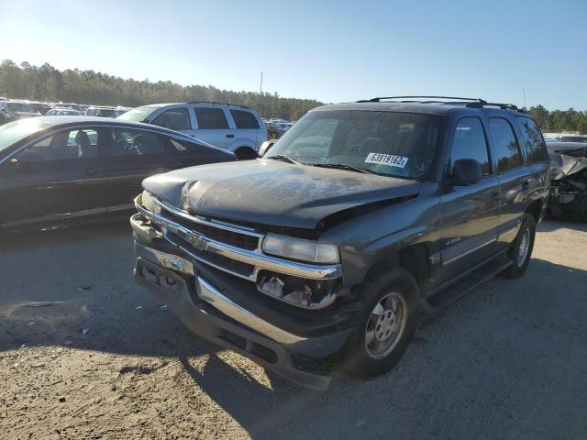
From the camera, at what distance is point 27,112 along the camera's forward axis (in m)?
24.5

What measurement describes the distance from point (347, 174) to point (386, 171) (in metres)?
0.32

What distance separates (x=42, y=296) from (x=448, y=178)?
3.76 m

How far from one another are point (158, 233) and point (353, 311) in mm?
1616

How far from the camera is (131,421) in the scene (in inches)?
106

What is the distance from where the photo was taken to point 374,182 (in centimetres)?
329

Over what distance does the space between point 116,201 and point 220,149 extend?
2.03m

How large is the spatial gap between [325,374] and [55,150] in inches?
192

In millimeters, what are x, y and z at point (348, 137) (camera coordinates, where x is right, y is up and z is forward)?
(485, 737, 4066)

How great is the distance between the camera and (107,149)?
6293 millimetres

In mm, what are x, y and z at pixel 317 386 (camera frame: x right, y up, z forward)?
(137, -935, 2572)

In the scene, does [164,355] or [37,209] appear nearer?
[164,355]

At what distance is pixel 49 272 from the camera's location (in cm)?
486

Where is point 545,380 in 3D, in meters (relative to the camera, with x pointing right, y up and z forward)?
(1.89, -1.21, 3.44)

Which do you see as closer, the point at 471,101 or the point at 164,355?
the point at 164,355

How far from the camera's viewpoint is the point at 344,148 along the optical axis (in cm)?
400

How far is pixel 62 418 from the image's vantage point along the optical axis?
2.69 meters

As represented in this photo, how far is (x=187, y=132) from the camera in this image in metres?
10.8

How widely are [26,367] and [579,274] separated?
6377 mm

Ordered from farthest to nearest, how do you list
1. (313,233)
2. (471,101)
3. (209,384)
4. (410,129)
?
(471,101) > (410,129) > (209,384) > (313,233)

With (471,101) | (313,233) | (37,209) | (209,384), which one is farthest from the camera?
(37,209)

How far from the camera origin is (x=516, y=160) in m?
4.98
